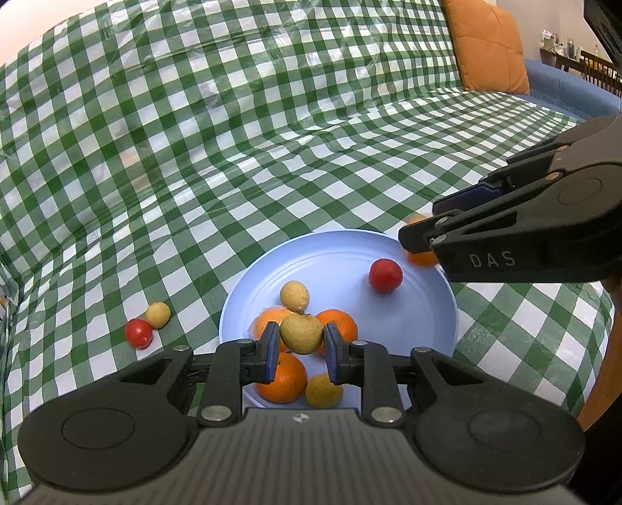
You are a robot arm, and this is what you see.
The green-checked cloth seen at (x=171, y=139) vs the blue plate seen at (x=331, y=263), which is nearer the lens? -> Pretty sure it's the blue plate.
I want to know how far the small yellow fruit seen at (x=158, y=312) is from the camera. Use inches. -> 11.0 in or so.
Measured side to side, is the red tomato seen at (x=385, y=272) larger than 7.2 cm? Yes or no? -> no
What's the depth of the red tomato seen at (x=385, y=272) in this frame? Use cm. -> Somewhere near 25.5 cm.
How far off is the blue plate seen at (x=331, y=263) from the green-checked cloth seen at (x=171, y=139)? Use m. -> Approximately 0.400 m.
